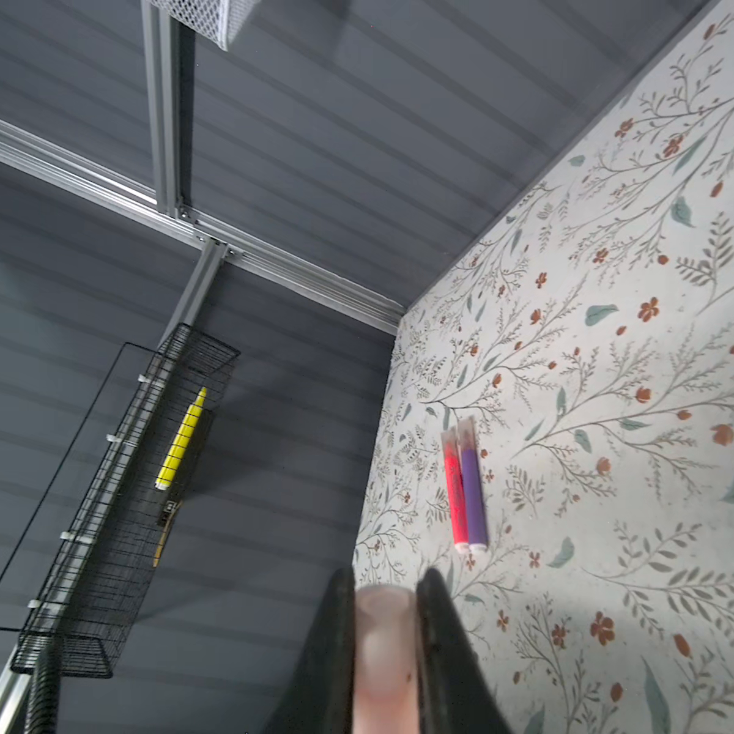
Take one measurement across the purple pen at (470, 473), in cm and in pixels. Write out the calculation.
Physical size ≈ 13.4 cm
Edge pixels: (465, 418), (479, 552)
Apparent size = √((479 - 465)² + (552 - 418)²) = 135 px
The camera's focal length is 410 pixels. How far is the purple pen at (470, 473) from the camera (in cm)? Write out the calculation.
Distance from the camera = focal length × physical size / apparent size = 410 × 13.4 / 135 = 40.7 cm
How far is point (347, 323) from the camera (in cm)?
83.6
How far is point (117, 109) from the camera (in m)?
0.593
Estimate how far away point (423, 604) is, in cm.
7.8
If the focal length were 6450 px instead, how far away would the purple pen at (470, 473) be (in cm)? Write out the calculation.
Distance from the camera = focal length × physical size / apparent size = 6450 × 13.4 / 135 = 640.2 cm
